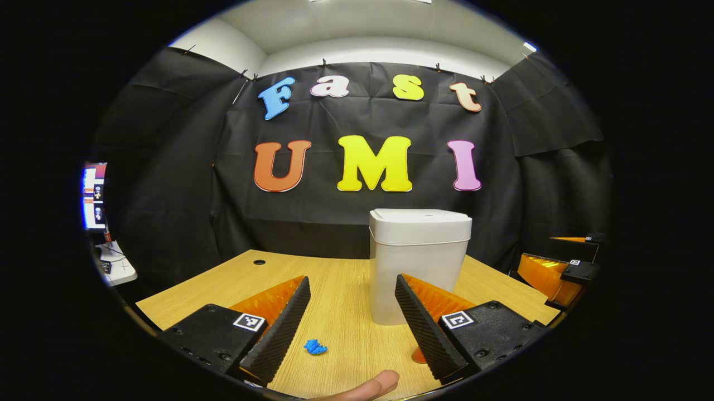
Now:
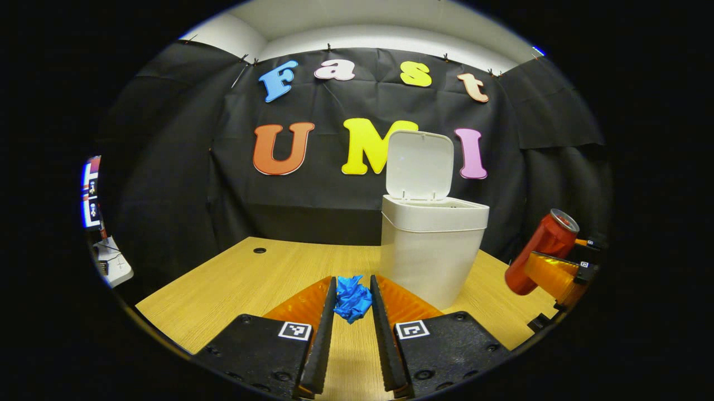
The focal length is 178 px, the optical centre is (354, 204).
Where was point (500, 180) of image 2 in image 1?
[496, 190]
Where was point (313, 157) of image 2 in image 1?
[310, 175]
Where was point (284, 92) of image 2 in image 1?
[282, 109]
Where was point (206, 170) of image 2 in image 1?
[209, 185]
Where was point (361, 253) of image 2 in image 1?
[356, 266]
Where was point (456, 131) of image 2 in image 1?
[449, 144]
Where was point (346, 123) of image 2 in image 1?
[340, 141]
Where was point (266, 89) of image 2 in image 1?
[265, 107]
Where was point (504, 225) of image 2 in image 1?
[502, 234]
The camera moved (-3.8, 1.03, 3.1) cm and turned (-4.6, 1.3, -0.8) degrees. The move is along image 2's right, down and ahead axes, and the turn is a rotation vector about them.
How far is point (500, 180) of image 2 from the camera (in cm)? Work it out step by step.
In image 1: (496, 190)
Lens distortion: too large to triangulate
Depth by eye: about 69.3 cm
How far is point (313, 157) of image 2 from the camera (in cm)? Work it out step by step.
In image 1: (310, 175)
Lens distortion: too large to triangulate
Depth by eye: about 71.2 cm
